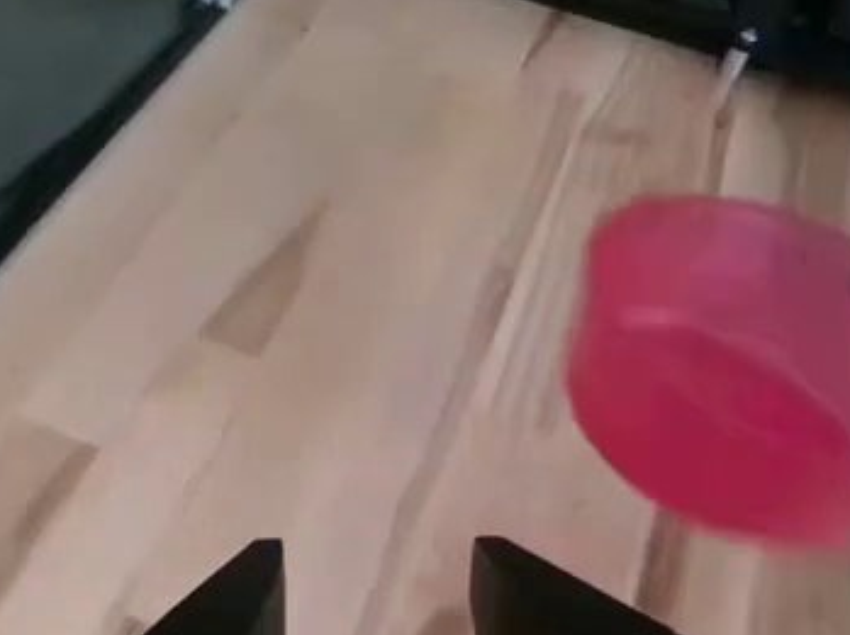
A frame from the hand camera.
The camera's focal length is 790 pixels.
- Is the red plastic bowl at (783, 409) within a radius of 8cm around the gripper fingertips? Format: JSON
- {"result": false}
